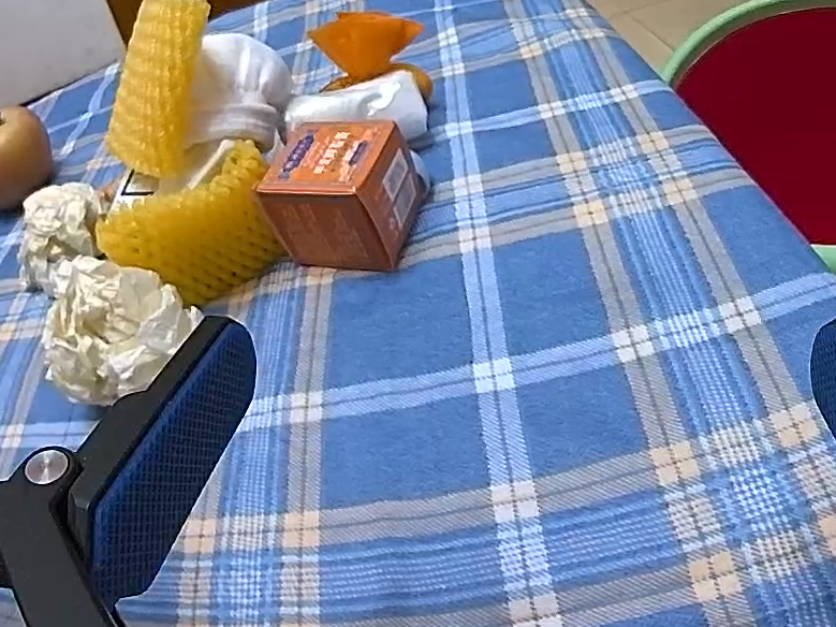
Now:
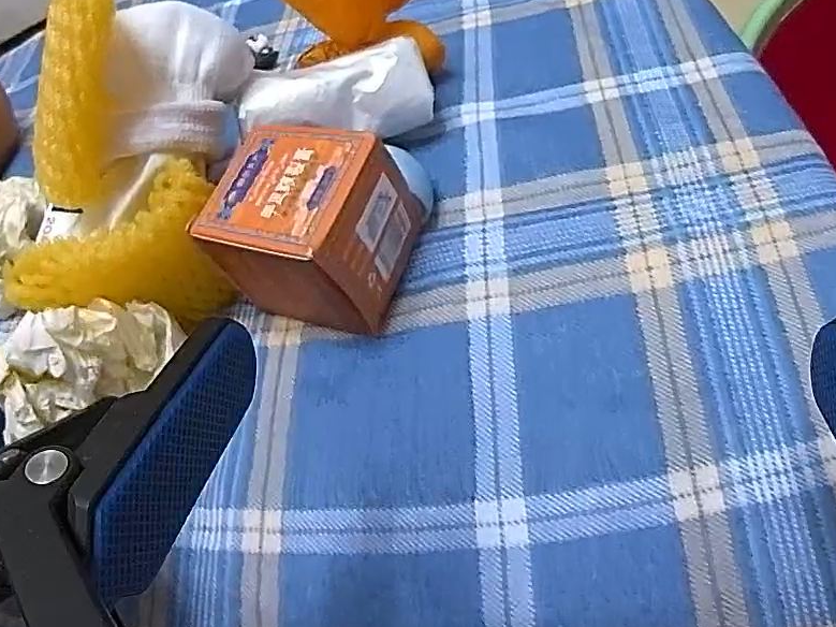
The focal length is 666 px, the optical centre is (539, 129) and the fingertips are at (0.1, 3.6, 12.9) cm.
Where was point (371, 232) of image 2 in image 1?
[391, 188]
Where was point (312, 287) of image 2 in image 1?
[351, 226]
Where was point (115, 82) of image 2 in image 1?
[195, 87]
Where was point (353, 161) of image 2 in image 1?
[380, 137]
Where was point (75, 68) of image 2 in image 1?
[174, 68]
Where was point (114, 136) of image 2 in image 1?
[193, 126]
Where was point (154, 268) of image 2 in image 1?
[221, 222]
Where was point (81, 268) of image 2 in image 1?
[164, 220]
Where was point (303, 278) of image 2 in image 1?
[345, 218]
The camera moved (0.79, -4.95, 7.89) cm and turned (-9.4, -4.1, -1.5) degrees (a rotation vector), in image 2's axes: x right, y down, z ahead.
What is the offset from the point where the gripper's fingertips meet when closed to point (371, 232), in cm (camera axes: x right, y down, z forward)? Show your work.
In image 1: (391, 188)
Lens distortion: small
Corrected for the turn = (391, 188) rotated by (9.4, 4.1, 1.5) degrees = (440, 75)
Disparity in y = 75 - 232 = -157 px
Pixels from centre = 75 - 129 = -54 px
Depth = (focal length × move down - pixels from centre × move ahead) / disparity = (666 × (-4.95) - (-54) × 7.89) / (-157) = (-3296.7 - (-426.06)) / (-157) = -2870.64 / (-157) = 18.3 cm
Right of the camera ≈ -4.8 cm
Down from the camera ≈ 2.9 cm
From the fingertips = (right, down, depth) - fingertips = (-4.8, 2.9, 18.3) - (0.1, 3.6, 12.9) = (-4.9, -0.7, 5.4) cm
Between the fingers? no
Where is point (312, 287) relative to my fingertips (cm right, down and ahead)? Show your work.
In image 1: (351, 226)
Lens distortion: large, but it mostly cancels out here
Corrected for the turn = (351, 226) rotated by (9.4, 4.1, 1.5) degrees = (402, 111)
Disparity in y = 111 - 287 = -176 px
Pixels from centre = 111 - 129 = -18 px
Depth = (focal length × move down - pixels from centre × move ahead) / disparity = (666 × (-4.95) - (-18) × 7.89) / (-176) = (-3296.7 - (-142.02)) / (-176) = -3154.68 / (-176) = 17.9 cm
Right of the camera ≈ -6.5 cm
Down from the camera ≈ 4.5 cm
From the fingertips = (right, down, depth) - fingertips = (-6.5, 4.5, 17.9) - (0.1, 3.6, 12.9) = (-6.6, 0.9, 5.0) cm
Between the fingers? no
